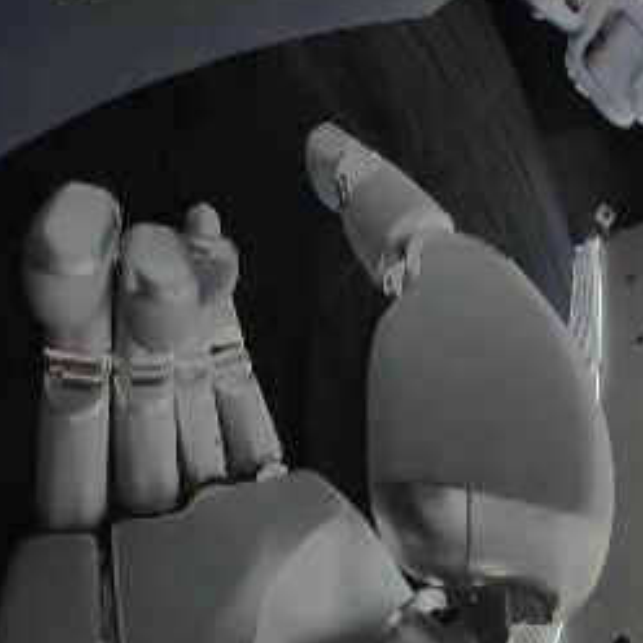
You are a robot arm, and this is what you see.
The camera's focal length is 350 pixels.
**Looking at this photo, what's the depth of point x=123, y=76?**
22.9 centimeters.

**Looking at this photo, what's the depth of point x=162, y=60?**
25.1 centimeters.

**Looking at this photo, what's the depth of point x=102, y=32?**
16.9 centimeters.

